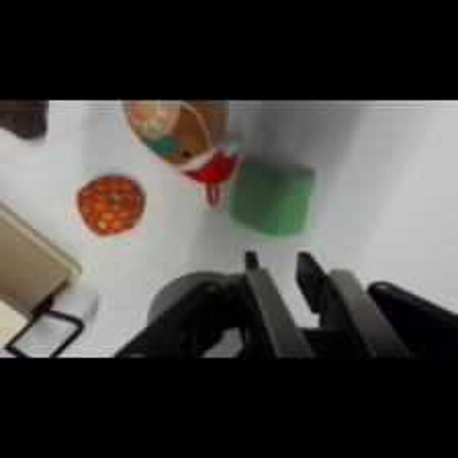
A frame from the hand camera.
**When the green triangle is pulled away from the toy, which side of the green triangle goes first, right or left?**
right

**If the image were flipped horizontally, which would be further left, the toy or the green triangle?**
the green triangle

